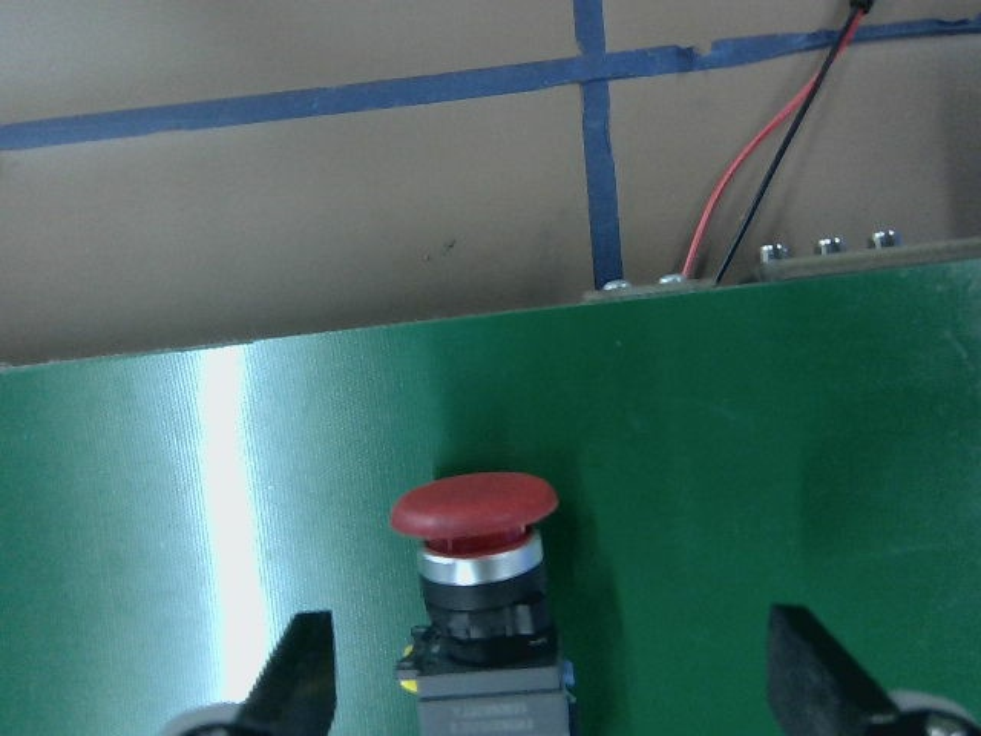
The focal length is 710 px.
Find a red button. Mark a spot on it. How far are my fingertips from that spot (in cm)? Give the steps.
Where the fingertips would meet: pixel (546, 624), depth ≈ 16.0 cm
Red button: pixel (479, 512), depth ≈ 16.9 cm
Ahead = object depth - fingertip depth = 16.9 - 16.0 = 0.9 cm
Right of the fingertips ≈ -1.5 cm
Down from the fingertips ≈ -2.3 cm
Straight-line distance = √(ahead² + right² + down²) = √(0.9² + (-1.5)² + (-2.3)²) = 2.9 cm
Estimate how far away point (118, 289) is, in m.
0.27
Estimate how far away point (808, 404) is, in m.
0.18
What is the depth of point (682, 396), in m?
0.18
